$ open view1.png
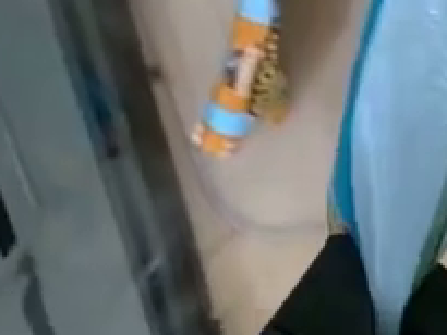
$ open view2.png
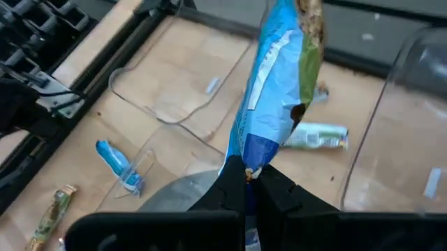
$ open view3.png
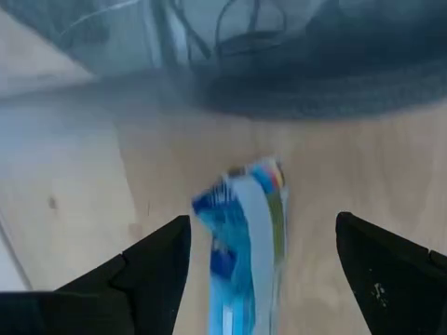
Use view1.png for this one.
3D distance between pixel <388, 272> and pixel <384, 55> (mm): 27
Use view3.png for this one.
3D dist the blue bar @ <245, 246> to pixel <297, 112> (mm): 56
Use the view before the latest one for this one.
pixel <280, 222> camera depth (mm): 63
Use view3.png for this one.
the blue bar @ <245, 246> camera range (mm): 111
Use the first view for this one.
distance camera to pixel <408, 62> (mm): 86
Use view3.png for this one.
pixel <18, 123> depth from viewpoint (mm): 131
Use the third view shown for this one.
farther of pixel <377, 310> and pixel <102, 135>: pixel <102, 135>
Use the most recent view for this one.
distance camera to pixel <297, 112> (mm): 119
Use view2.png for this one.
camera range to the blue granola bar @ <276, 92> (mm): 93
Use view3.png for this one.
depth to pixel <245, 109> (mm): 121
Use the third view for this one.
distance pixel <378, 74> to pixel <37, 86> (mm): 136
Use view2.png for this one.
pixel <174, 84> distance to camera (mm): 456
